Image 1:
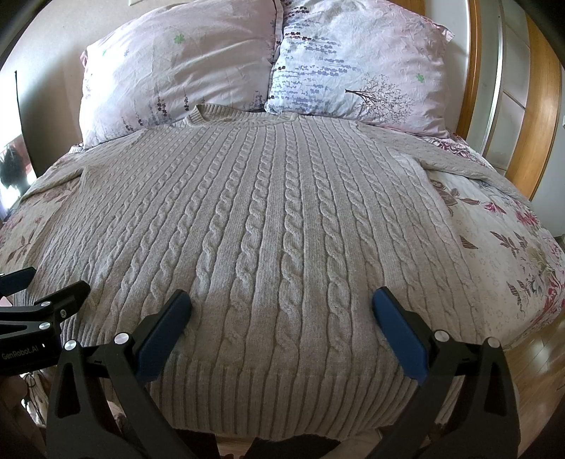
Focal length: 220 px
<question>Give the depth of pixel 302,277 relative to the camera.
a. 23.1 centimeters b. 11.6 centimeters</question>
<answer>b</answer>
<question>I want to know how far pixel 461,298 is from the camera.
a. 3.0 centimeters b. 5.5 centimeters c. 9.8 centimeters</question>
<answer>c</answer>
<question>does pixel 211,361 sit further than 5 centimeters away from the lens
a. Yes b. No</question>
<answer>a</answer>
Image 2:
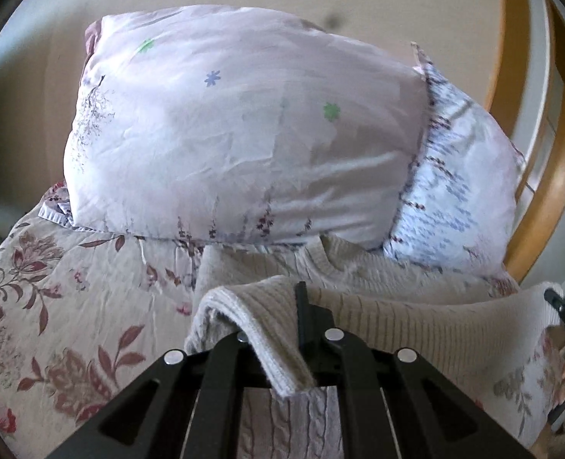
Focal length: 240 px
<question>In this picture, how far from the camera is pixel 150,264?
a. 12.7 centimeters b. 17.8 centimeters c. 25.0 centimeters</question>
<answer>c</answer>
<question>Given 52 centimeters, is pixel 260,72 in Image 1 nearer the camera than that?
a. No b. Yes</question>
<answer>b</answer>
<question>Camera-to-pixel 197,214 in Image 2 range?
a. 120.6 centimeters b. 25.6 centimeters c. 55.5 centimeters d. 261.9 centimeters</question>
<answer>b</answer>
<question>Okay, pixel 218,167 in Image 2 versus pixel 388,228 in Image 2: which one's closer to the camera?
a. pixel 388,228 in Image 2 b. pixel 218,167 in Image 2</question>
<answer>b</answer>
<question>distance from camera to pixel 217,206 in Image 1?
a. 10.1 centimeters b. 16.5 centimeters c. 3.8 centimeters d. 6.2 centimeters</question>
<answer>b</answer>
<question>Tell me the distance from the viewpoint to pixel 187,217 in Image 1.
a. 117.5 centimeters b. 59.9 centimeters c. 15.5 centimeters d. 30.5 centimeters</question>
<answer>c</answer>
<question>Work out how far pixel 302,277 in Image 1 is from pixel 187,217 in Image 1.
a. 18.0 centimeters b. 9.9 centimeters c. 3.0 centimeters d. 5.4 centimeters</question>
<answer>b</answer>
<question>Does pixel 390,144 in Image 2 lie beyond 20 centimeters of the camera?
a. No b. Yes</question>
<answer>b</answer>
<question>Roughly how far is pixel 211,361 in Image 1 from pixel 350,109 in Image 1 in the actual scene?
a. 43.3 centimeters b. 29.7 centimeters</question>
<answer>a</answer>
